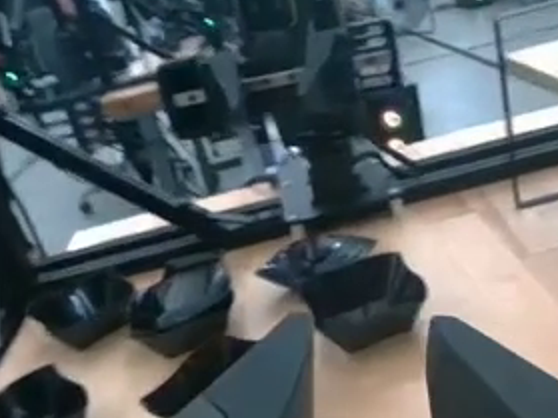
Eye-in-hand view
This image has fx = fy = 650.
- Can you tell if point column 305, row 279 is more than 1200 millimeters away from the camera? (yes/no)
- no
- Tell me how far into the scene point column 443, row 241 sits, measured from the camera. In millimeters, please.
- 614 millimeters
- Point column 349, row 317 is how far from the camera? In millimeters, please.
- 491 millimeters
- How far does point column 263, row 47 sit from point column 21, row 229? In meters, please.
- 0.382 meters
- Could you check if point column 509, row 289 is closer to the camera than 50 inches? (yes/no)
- yes
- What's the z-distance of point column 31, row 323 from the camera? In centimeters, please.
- 68.6 centimeters
